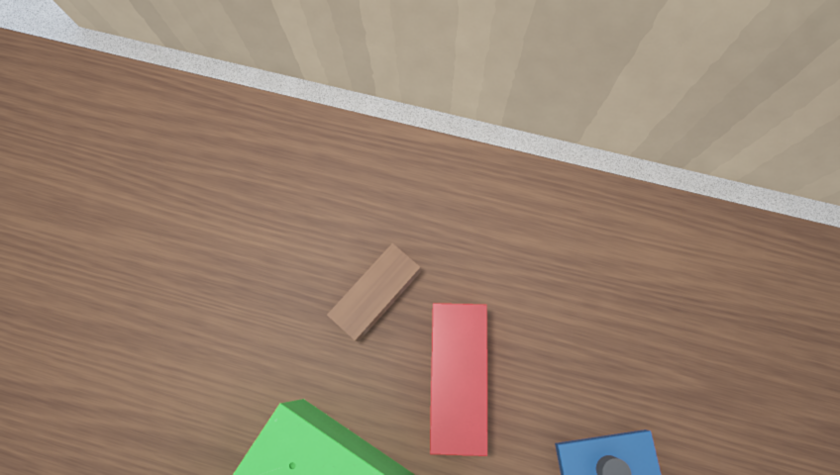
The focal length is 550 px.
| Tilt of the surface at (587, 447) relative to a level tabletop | 0° |
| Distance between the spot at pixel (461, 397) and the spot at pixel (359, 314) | 10.4 centimetres |
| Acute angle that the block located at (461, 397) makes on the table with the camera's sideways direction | 89° |
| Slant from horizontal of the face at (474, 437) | 0° |
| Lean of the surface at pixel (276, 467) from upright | 90° |
